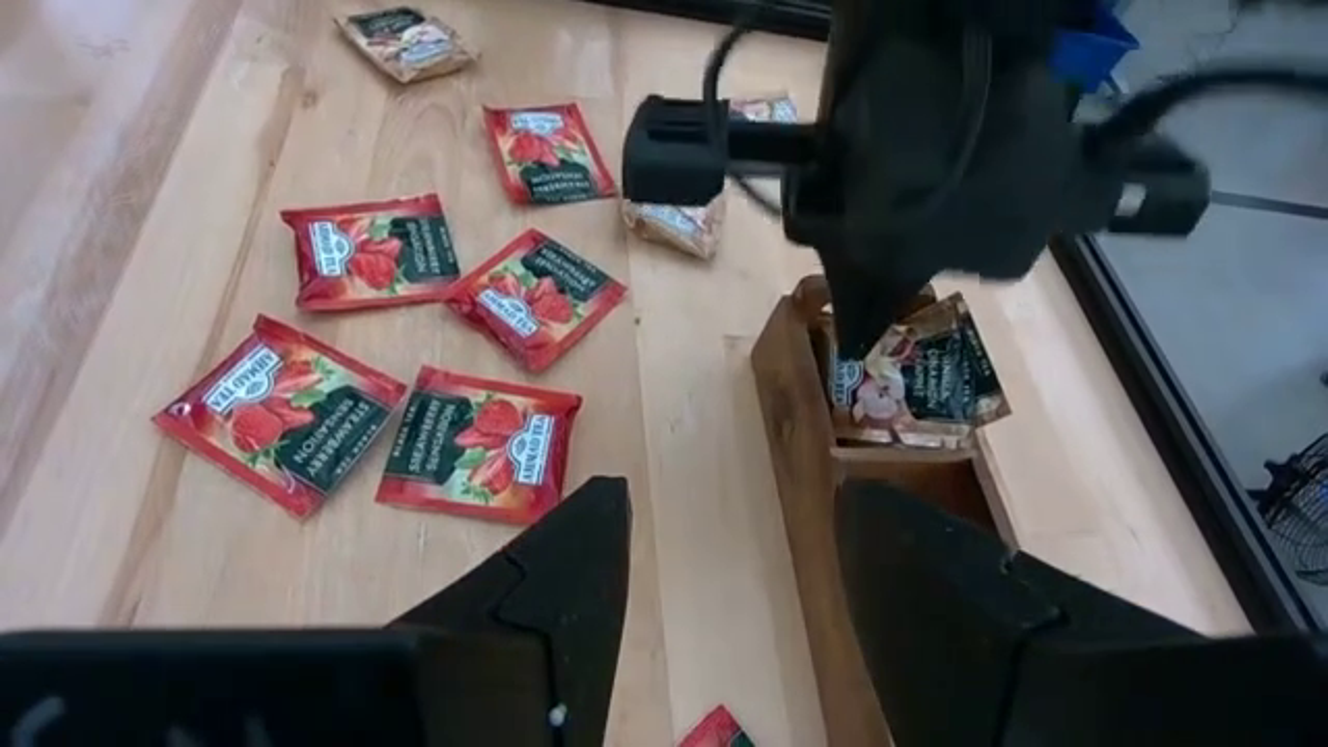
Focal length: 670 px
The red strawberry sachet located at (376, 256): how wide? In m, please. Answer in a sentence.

A gripper closing on the red strawberry sachet located at (376, 256) needs an opening of about 0.071 m.

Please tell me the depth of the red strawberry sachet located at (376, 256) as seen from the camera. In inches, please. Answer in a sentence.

The red strawberry sachet located at (376, 256) lies at roughly 12.8 in from the camera.

